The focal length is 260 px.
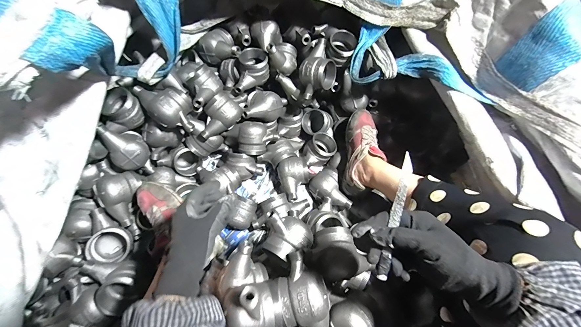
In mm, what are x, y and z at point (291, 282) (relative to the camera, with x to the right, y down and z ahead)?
(1, 193, 420)

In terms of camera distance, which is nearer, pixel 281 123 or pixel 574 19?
pixel 574 19

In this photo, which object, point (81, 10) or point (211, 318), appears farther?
point (81, 10)

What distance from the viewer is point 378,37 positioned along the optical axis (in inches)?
26.35

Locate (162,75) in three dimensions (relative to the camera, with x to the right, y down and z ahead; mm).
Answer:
(-311, -214, 625)

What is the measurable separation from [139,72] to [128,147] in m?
0.178

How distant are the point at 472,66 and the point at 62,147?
883 mm

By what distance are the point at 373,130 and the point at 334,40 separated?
0.920 ft

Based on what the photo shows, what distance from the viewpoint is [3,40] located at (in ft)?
1.062

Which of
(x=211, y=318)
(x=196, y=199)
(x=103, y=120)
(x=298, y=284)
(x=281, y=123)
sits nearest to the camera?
(x=211, y=318)

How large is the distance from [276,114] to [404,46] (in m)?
0.382

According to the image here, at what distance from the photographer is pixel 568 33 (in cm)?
44.0

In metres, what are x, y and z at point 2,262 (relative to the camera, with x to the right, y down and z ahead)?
(-0.463, 0.159, 0.414)

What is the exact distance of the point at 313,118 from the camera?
81.6 centimetres

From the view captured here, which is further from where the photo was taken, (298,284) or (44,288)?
(44,288)

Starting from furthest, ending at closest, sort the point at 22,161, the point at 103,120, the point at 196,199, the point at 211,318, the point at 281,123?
the point at 281,123
the point at 103,120
the point at 22,161
the point at 196,199
the point at 211,318

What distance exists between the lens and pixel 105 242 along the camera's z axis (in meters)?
0.606

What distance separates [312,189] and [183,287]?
455 mm

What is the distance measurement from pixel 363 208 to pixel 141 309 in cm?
54.4

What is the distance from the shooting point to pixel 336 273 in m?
0.464

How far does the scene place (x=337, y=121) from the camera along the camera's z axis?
797 millimetres

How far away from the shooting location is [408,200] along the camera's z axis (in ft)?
1.679

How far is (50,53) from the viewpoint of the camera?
351mm
